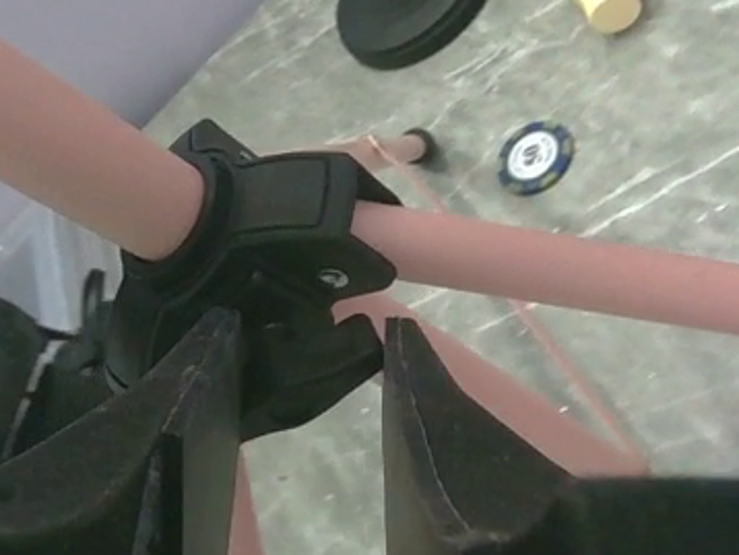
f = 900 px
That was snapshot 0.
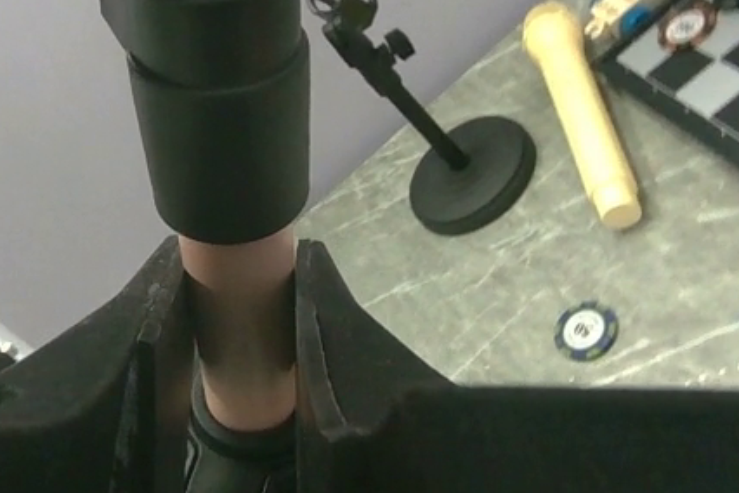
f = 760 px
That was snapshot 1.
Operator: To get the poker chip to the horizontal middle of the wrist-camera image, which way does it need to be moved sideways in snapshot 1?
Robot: left
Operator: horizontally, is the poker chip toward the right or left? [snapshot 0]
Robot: right
